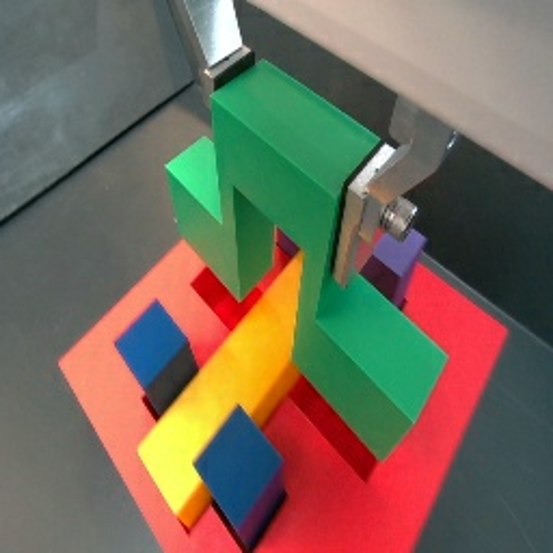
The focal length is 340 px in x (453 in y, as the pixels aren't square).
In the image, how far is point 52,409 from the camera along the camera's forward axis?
0.920ft

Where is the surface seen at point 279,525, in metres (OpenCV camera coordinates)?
(0.005, 0.106, 0.189)

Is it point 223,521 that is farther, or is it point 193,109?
point 193,109

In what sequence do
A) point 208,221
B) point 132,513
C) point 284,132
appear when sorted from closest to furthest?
point 284,132, point 208,221, point 132,513

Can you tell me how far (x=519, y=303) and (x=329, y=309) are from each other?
23.6cm

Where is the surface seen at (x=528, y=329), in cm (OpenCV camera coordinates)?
(22.8, 3.5, 29.5)

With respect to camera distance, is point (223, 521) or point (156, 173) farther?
point (156, 173)

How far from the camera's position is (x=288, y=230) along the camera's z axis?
134 millimetres

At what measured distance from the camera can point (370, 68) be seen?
77 mm

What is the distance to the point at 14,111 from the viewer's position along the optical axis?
384 millimetres

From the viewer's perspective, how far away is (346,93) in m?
0.331

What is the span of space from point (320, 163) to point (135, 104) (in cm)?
41.4

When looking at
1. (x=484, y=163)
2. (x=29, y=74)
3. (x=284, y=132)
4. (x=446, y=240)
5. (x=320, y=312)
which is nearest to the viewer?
(x=284, y=132)

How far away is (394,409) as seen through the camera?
0.443 ft

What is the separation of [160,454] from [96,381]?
8.2 centimetres

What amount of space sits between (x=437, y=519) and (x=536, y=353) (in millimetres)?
145

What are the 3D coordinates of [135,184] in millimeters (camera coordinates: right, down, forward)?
(-161, -82, 399)

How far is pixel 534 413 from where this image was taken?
26.4 cm

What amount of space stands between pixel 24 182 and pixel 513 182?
1.609ft

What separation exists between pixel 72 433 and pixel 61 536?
0.056 m

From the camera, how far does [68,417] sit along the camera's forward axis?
0.908 ft

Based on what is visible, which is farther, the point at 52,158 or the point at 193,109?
the point at 193,109

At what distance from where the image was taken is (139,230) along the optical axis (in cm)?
36.7
